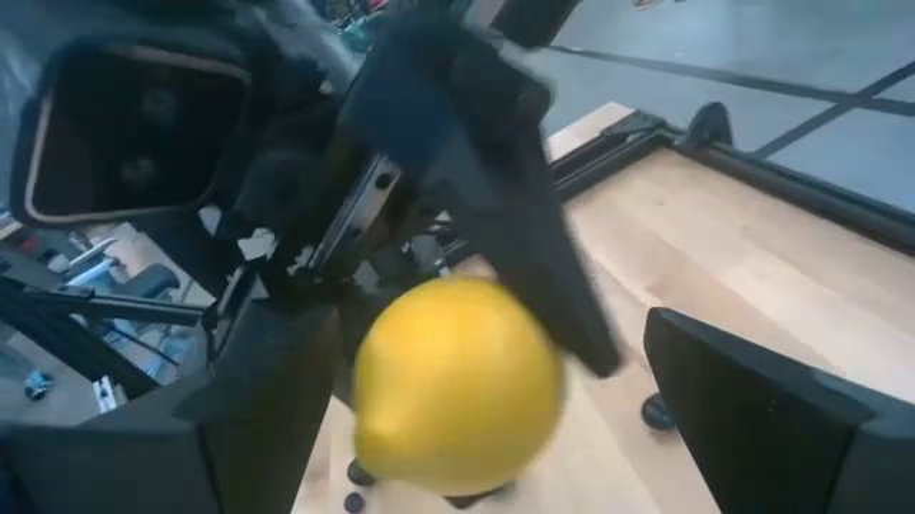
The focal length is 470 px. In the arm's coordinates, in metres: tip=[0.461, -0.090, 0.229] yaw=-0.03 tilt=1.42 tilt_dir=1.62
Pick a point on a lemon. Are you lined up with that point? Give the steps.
Lemon: at (458, 377)
Spot straight below the gripper: below the image
Offset right in the image ≈ -0.004 m
Offset up in the image ≈ -0.025 m, ignoring height (the point only appears above the landing spot because of the viewpoint)
Image right, in the arm's axes = (cos(yaw), sin(yaw)) = (cos(-0.03), sin(-0.03)) = (1.000, -0.030)
Image up, in the arm's axes = (-sin(yaw), cos(yaw)) = (0.030, 1.000)
Move = offset right × image right + offset up × image up = -0.004 × (1.000, -0.030) + (-0.025) × (0.030, 1.000) = (-0.005, -0.025) m
Target = tip + move = (0.461, -0.090) + (-0.005, -0.025) = (0.456, -0.115) m
Length of the move = √((-0.005)² + (-0.025)²) = 0.025 m
Lined up (within 0.02 m)? 0.025 ≥ 0.02, so no
